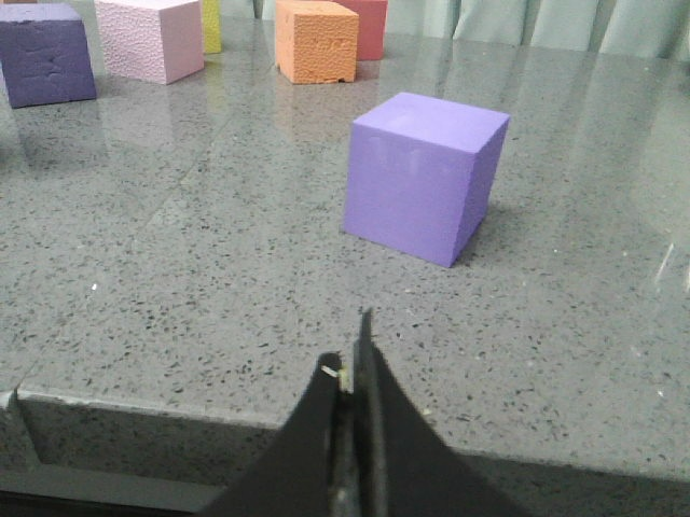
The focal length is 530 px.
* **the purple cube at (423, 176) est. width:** 7 centimeters
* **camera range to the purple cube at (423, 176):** 24 centimeters
